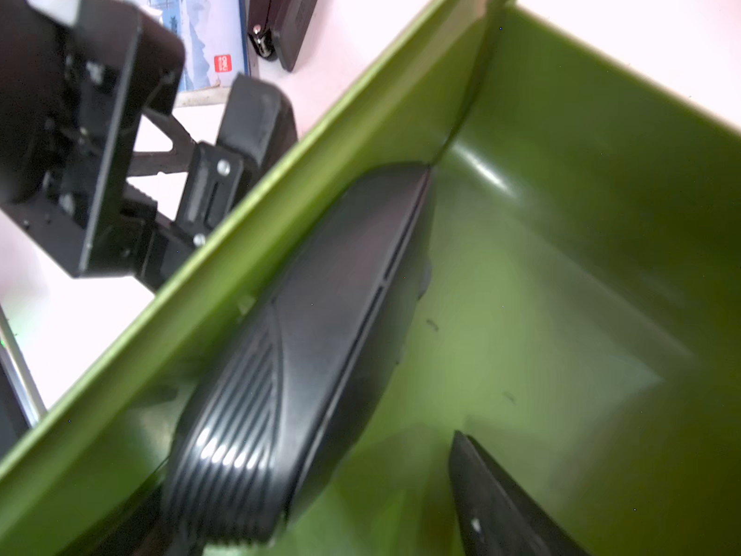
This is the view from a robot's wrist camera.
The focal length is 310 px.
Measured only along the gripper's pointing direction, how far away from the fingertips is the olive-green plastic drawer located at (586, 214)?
52 millimetres
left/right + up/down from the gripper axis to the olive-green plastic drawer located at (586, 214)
right: 91 millimetres, up: 55 millimetres
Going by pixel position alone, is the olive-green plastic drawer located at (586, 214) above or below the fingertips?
above
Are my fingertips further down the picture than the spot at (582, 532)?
no
